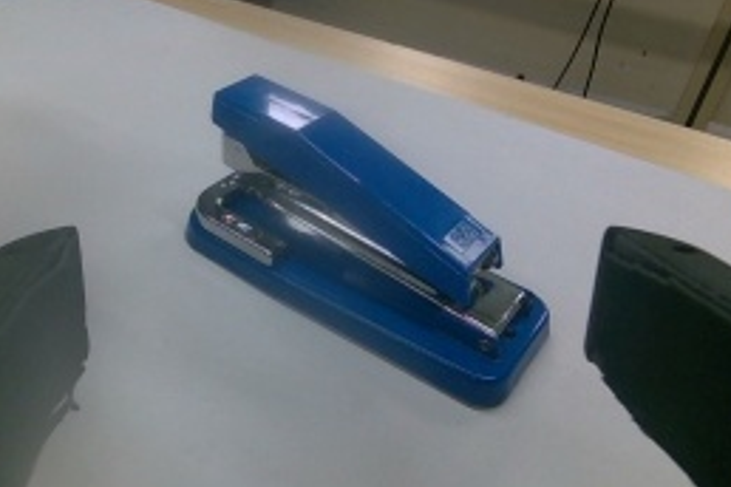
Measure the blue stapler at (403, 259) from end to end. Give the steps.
Real span ≈ 12.7 cm
Endpoints: (225, 159), (541, 337)
Span in pixels = √((541 − 225)² + (337 − 159)²) = 363 px
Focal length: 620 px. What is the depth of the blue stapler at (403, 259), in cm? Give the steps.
Distance = focal length × real span ÷ span in pixels = 620 × 12.7 ÷ 363 = 21.7 cm
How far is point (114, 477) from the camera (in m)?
0.17
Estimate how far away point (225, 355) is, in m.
0.20
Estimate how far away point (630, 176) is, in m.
0.29
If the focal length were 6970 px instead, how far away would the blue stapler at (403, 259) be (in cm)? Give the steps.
Distance = focal length × real span ÷ span in pixels = 6970 × 12.7 ÷ 363 = 243.9 cm
